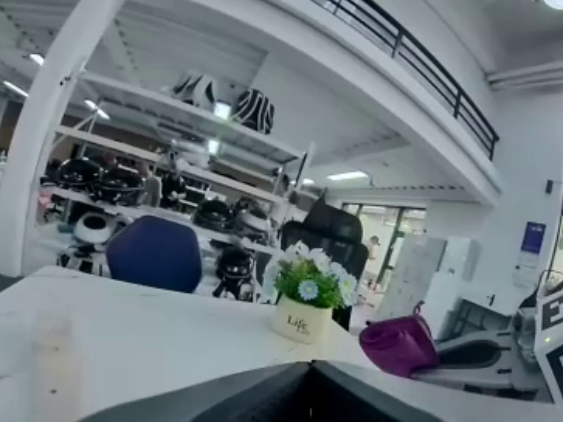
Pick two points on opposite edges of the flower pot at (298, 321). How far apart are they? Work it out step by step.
Actual size ≈ 10.9 cm
Edges: (274, 314), (326, 329)
Size in the image = √((326 - 274)² + (329 - 314)²) = 54 px
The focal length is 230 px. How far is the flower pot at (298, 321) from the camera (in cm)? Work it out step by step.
Distance from the camera = focal length · actual size / size in the image = 230 · 10.9 / 54 = 46.4 cm
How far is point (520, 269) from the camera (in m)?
2.624
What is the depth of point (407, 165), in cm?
370.5
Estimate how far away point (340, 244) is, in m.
1.242
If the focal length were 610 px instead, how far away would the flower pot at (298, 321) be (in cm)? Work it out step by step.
Distance from the camera = focal length · actual size / size in the image = 610 · 10.9 / 54 = 123.1 cm
